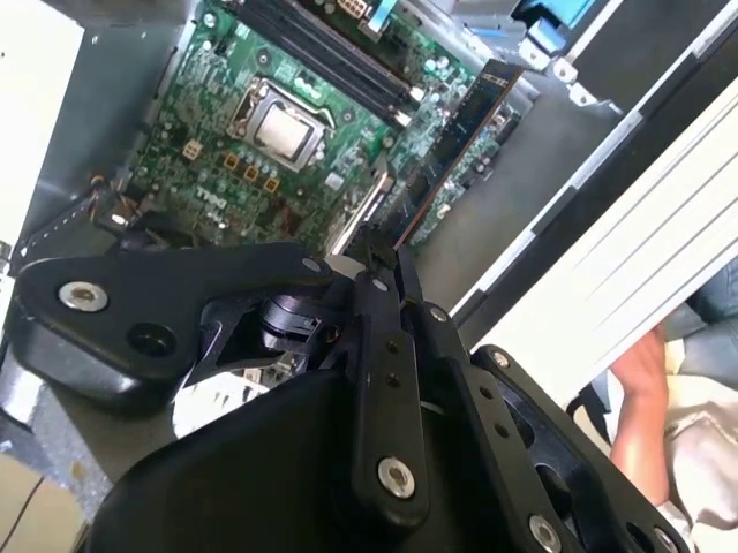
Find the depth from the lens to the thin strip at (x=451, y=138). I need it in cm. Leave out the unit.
15.1
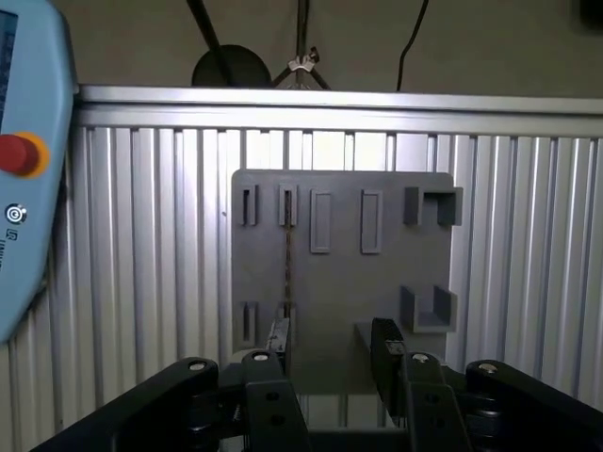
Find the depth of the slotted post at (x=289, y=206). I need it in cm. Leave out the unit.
32.8
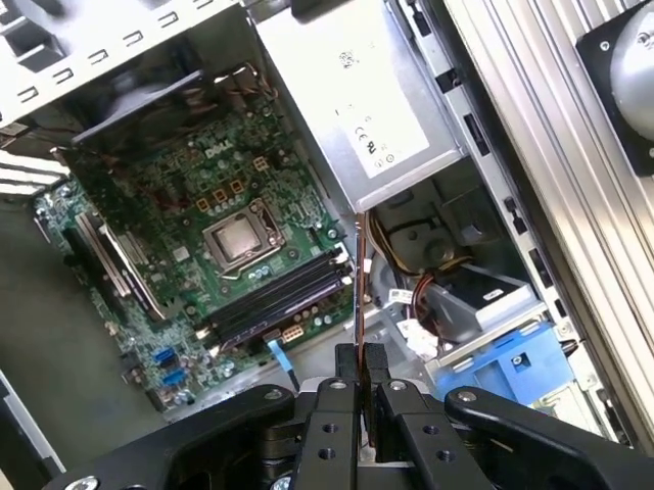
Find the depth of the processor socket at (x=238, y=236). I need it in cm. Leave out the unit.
38.7
